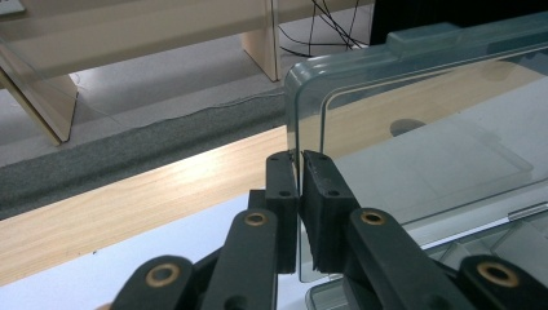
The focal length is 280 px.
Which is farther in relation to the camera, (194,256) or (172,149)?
(172,149)

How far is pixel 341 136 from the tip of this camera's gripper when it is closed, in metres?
0.024

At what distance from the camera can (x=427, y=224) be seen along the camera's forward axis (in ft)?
0.659

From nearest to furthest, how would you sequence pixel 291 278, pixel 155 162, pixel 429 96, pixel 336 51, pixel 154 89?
pixel 429 96, pixel 291 278, pixel 155 162, pixel 154 89, pixel 336 51

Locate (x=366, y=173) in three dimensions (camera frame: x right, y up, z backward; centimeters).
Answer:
(5.0, -1.0, -15.3)

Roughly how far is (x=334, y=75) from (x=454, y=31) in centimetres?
4.4

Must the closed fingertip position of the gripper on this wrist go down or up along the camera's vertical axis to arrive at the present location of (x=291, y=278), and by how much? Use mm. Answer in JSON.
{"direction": "down", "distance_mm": 83}

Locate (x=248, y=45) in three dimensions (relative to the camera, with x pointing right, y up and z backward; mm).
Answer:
(-171, 749, -1920)

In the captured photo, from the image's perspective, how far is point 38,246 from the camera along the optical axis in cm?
26.3

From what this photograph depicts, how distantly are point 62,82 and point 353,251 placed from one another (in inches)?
77.19

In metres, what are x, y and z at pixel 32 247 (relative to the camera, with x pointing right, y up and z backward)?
(-0.227, -0.087, -0.263)

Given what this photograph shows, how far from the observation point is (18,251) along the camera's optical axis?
26.1cm

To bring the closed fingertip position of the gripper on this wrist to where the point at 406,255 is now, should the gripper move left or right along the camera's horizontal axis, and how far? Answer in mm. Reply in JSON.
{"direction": "right", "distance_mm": 17}

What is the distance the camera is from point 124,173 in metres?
1.217

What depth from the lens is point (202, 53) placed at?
205.0 cm

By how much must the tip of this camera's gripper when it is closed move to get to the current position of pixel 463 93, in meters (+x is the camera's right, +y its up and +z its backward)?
(0.077, 0.035, -0.013)

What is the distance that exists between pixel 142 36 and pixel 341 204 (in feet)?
4.732

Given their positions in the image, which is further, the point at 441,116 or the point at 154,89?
the point at 154,89

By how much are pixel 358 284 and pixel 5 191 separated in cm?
160.4

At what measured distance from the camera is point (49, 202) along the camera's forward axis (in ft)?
3.692

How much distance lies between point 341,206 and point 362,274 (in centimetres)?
1.8

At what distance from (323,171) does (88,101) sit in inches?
77.53

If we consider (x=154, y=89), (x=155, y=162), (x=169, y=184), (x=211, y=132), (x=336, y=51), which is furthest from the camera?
(x=336, y=51)

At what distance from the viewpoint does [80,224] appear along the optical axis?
10.94 inches

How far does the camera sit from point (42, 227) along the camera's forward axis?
0.278 m

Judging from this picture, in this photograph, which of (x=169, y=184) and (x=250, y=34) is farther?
(x=250, y=34)

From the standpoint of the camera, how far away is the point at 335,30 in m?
2.053
